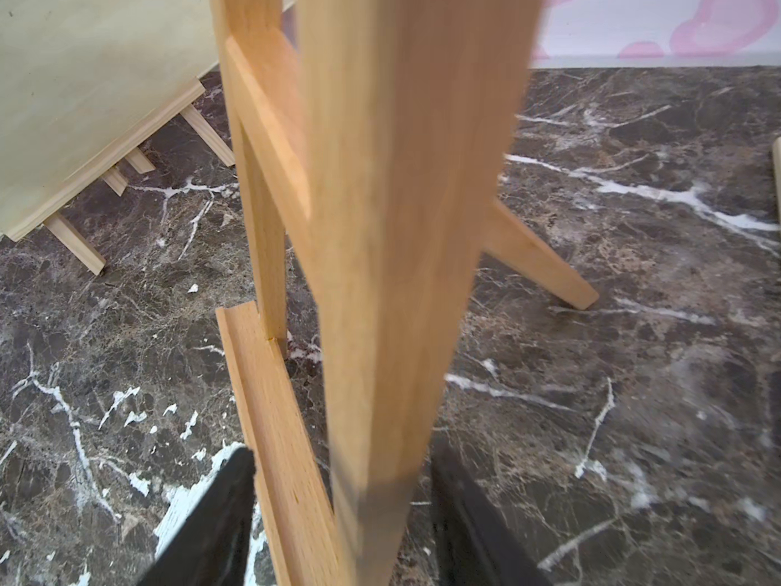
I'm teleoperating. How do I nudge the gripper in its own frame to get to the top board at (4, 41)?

0.277 meters to the left; 0.098 meters up; 0.280 meters forward

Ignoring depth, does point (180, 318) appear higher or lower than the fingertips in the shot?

Higher

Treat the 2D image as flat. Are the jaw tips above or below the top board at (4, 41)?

Below

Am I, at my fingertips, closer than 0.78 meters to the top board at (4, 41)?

Yes

